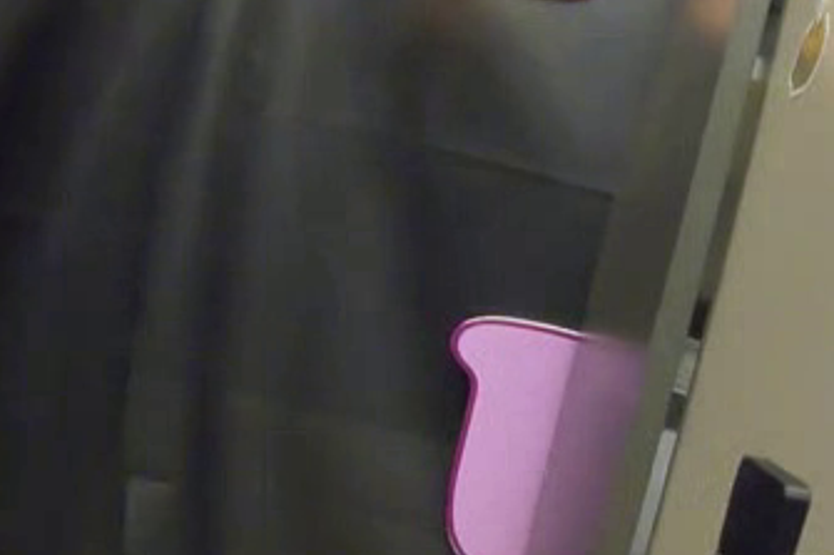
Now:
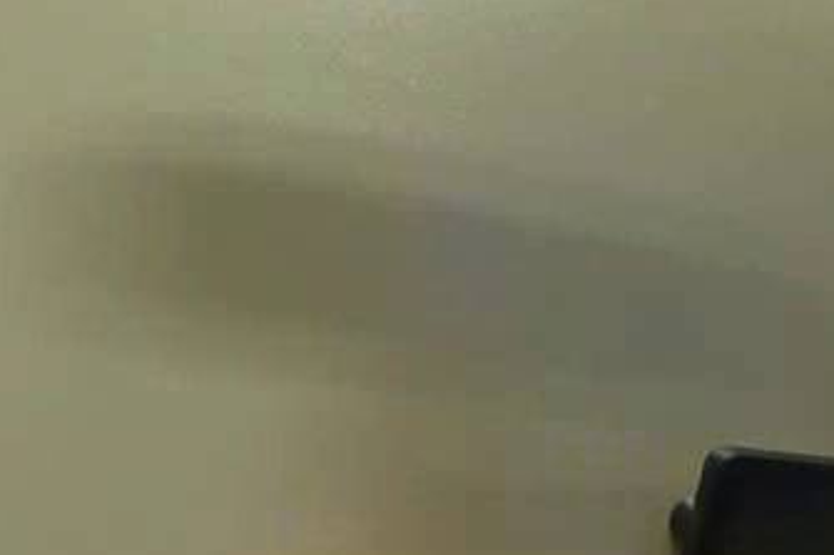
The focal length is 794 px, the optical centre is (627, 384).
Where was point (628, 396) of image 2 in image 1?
out of view
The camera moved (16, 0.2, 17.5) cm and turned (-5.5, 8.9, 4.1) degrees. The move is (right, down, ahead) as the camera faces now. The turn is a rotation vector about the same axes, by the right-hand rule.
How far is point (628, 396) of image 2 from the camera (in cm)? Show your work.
Match in image 1: out of view, so can't triangulate
Estimated depth ≈ 13.5 cm
